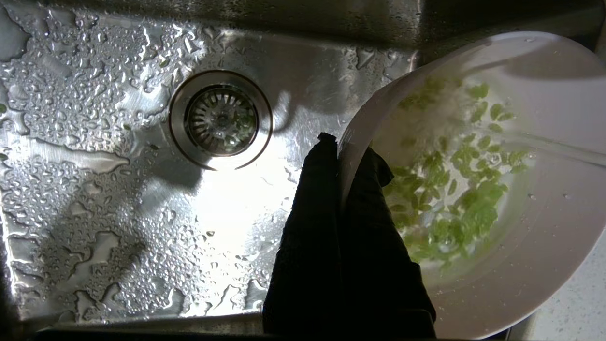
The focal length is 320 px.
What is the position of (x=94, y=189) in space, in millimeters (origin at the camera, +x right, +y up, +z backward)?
(-244, -23, -368)

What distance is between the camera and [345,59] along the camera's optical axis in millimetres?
382

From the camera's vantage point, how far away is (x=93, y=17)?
32.2cm

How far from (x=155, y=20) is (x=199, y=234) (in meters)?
0.25

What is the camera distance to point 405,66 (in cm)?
40.2

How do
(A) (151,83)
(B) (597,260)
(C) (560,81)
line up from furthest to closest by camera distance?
1. (A) (151,83)
2. (B) (597,260)
3. (C) (560,81)

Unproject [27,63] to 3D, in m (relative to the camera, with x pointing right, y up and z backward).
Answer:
(-0.283, 0.110, -0.324)

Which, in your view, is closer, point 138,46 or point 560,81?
point 560,81

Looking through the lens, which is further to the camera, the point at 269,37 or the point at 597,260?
the point at 269,37

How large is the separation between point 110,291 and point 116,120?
0.727 feet

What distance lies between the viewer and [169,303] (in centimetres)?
42.3

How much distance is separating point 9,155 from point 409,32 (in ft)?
1.55

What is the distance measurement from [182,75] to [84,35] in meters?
0.10

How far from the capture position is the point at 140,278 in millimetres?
406

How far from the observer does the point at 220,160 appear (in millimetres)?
388

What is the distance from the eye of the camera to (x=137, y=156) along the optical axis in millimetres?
368

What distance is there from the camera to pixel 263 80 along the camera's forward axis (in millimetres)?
372

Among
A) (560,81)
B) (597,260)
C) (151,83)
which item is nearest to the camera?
(560,81)

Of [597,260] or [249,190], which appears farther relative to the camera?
[249,190]

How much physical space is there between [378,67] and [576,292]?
306mm

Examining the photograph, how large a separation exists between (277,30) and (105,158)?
0.809 ft

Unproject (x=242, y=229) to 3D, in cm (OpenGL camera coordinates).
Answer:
(-8.0, -7.7, -41.5)

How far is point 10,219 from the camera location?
358mm
